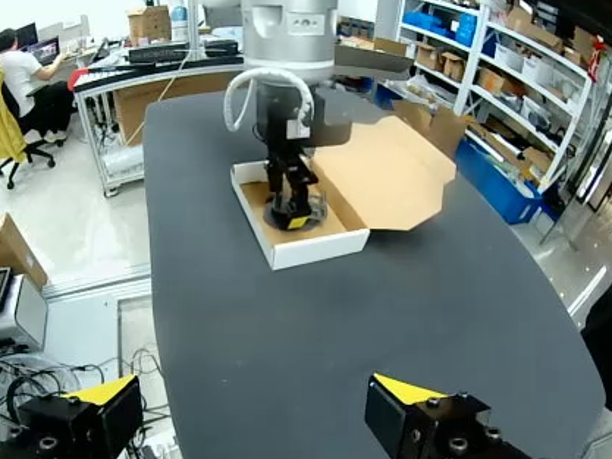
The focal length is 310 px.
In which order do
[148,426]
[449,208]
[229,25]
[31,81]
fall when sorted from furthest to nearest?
[229,25], [31,81], [148,426], [449,208]

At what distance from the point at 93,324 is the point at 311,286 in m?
0.99

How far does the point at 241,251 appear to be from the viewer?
0.41 m

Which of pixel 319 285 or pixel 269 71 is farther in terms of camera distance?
pixel 319 285

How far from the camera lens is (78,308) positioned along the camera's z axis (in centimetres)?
93.9

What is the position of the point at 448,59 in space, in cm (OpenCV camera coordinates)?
(151.1, -177.6, 259.5)

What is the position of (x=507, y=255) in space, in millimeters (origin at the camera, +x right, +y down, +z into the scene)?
(400, 35, 516)

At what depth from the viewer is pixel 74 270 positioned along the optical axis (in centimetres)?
115.7

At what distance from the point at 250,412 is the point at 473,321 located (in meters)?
0.33

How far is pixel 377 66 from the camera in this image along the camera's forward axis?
2.25 metres

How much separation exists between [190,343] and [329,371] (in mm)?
154

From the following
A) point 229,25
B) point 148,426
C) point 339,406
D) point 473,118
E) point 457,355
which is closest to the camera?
point 339,406

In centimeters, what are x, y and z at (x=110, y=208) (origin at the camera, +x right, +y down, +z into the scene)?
(-108.7, -15.1, 149.9)

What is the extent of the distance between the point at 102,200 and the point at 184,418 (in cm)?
173.7

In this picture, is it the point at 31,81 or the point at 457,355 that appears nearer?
the point at 457,355

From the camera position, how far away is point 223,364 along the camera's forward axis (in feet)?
0.95

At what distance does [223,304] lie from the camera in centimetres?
34.3

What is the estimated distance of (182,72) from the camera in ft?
4.32

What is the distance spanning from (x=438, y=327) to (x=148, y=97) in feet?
5.70

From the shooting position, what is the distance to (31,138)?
1.85 meters

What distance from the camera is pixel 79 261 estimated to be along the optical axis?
120.3 centimetres

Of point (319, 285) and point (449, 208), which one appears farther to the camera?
point (449, 208)

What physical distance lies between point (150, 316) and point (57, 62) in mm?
2346
